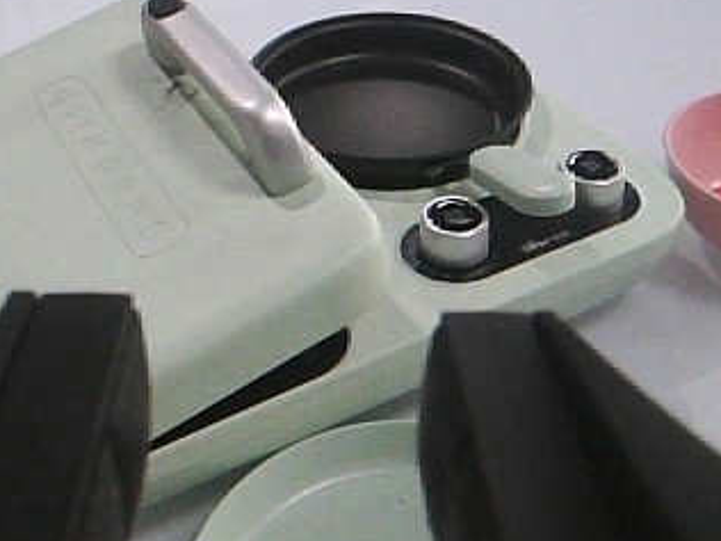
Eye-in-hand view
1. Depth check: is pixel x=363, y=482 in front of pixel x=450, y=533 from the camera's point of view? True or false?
false
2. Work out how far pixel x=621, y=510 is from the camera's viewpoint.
0.087 m
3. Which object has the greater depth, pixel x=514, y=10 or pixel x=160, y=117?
pixel x=514, y=10
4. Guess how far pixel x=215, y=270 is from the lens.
0.463 m
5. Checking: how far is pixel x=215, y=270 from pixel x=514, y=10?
0.486 m
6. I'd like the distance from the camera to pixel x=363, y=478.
0.516 m
